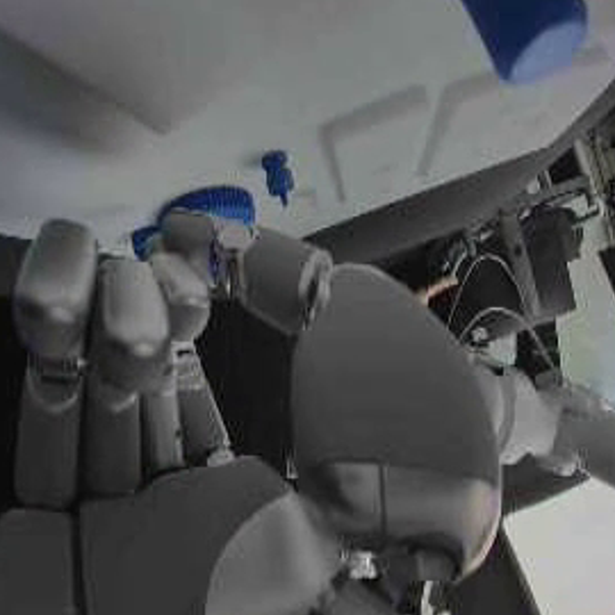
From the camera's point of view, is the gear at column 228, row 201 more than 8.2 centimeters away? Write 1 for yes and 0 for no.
1
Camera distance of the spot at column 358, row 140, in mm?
140
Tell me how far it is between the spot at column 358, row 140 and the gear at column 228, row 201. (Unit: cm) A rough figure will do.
7
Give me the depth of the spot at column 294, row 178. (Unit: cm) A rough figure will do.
18
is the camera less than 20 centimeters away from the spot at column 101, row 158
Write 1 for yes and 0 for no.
1
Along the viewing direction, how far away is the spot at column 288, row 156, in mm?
151
